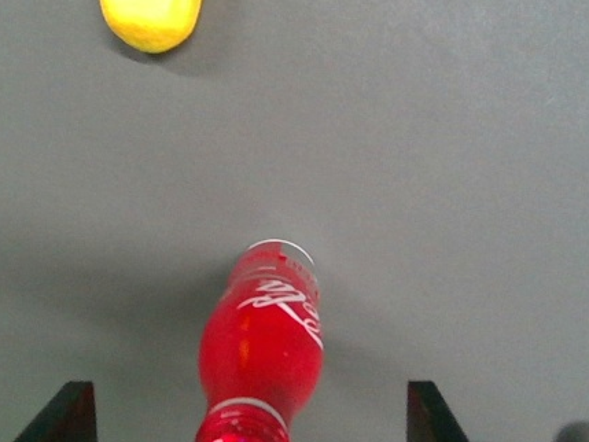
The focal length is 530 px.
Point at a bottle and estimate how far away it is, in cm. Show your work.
Location: (261, 352)
Edges: (201, 375), (315, 384)
Apparent size = √((315 - 201)² + (384 - 375)²) = 114 px
True size ≈ 3.9 cm
Distance from the camera = focal length × true size / apparent size = 530 × 3.9 / 114 = 18.1 cm
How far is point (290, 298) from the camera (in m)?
0.21
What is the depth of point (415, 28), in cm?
29.7
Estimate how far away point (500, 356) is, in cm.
32.7
